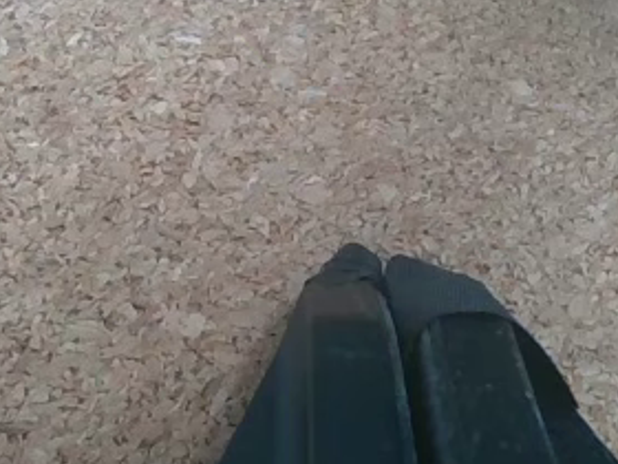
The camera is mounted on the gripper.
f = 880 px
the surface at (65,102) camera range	116 mm
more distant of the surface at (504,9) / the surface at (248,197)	the surface at (504,9)
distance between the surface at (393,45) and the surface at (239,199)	38 mm
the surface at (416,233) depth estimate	114 mm
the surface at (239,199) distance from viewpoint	113 mm
